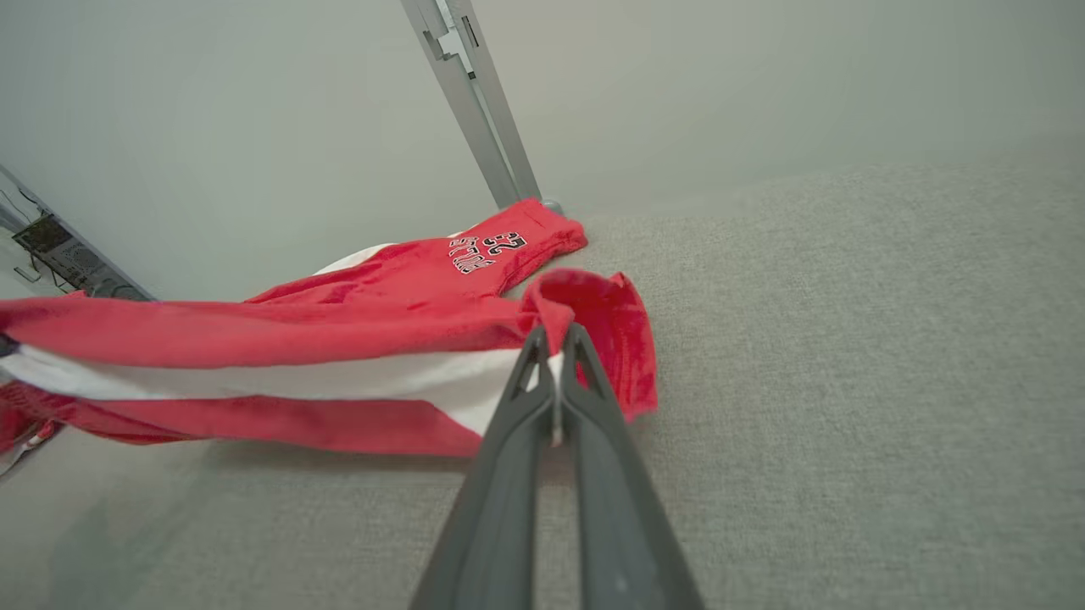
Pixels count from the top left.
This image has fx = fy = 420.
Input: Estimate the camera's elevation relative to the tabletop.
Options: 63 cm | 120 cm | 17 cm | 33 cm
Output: 17 cm
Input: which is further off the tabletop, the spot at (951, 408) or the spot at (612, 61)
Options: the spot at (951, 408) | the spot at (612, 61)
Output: the spot at (612, 61)
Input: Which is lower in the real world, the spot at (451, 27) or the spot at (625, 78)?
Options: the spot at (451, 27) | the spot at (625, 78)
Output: the spot at (625, 78)
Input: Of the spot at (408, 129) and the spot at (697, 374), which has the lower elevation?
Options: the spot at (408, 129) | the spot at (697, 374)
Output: the spot at (697, 374)
